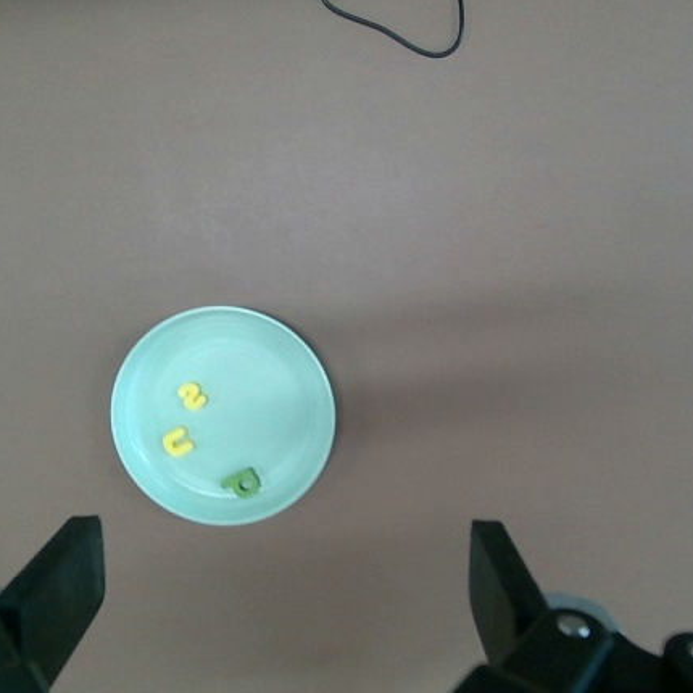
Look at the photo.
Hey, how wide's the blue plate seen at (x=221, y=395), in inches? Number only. 7.8
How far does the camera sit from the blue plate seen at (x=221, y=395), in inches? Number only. 22.5
